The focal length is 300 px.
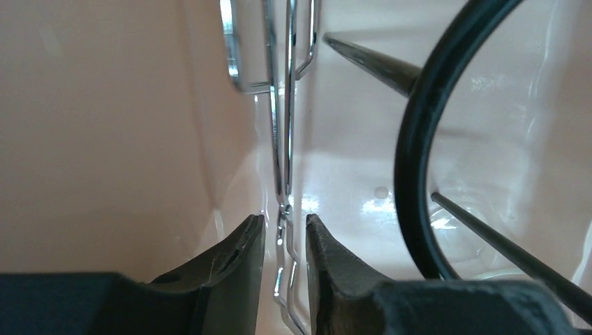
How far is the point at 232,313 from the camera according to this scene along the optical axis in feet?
0.25

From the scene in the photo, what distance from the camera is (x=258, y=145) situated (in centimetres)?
18.4

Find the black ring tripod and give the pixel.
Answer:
[412, 139]

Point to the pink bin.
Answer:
[105, 139]

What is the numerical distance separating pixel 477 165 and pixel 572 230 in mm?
74

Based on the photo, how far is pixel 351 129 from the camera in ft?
0.57

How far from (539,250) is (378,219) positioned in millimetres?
102

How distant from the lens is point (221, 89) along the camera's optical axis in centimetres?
17.2

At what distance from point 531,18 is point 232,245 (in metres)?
0.17

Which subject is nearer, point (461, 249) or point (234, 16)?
point (234, 16)

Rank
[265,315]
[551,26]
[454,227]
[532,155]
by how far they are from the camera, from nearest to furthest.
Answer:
[551,26], [532,155], [454,227], [265,315]

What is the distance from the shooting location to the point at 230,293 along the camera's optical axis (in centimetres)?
7.5

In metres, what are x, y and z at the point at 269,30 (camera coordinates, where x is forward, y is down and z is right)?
(0.159, -0.074, -0.016)

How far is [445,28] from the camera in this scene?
0.15 metres

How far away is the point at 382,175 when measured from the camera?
0.18 meters

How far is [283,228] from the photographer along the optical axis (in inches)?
8.04

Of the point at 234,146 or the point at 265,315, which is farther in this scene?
the point at 265,315

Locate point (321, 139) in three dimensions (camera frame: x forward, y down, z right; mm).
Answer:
(178, -19, 12)

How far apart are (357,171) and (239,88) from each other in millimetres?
85
